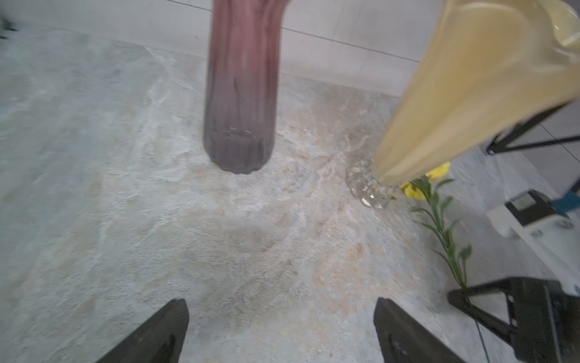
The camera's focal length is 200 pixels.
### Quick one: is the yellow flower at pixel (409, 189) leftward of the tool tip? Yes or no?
No

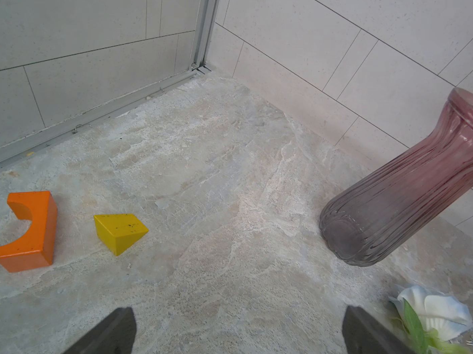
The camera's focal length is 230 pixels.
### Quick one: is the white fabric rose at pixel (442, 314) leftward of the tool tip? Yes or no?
No

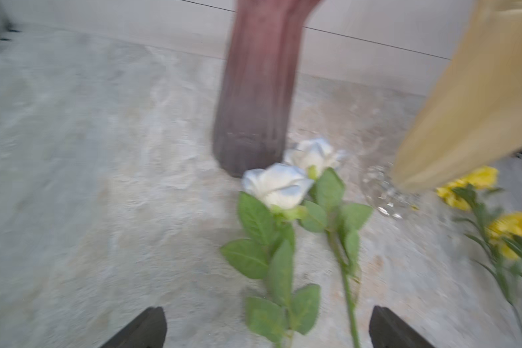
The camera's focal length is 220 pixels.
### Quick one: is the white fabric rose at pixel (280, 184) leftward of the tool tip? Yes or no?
No

